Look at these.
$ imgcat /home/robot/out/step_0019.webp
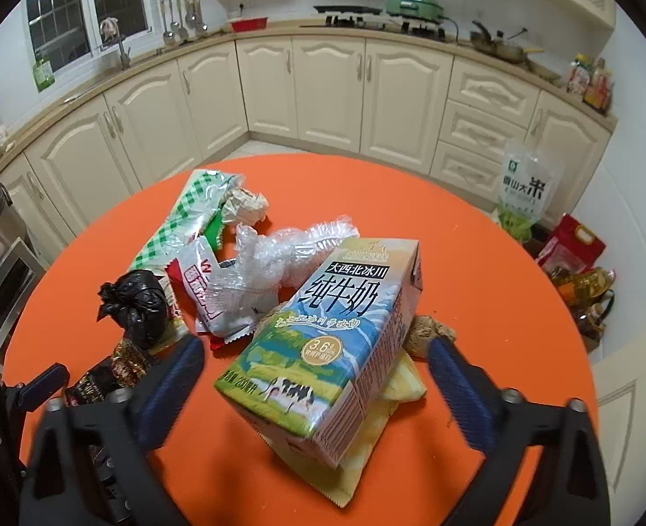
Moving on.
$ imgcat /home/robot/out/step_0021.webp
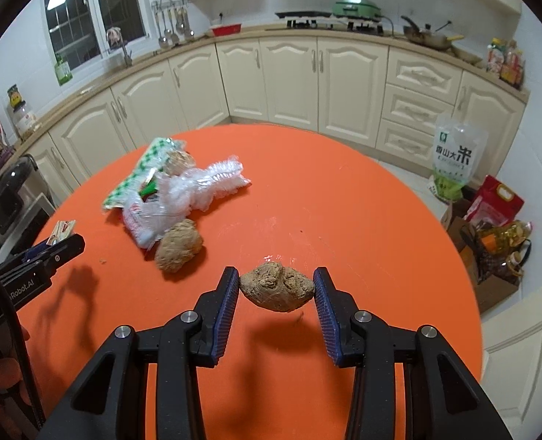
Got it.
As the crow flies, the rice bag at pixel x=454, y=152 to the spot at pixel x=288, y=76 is 45 inches.
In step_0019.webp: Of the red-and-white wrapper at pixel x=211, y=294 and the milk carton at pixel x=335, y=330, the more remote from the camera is the red-and-white wrapper.
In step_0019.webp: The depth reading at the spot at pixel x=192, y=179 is 10 inches.
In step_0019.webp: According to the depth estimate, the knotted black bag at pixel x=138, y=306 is 5 inches from the camera.
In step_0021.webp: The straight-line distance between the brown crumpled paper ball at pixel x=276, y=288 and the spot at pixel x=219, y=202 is 6 inches.
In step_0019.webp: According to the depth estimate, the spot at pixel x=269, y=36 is 45 inches from the camera.
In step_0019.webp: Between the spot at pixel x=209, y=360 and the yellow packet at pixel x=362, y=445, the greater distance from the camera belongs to the spot at pixel x=209, y=360.
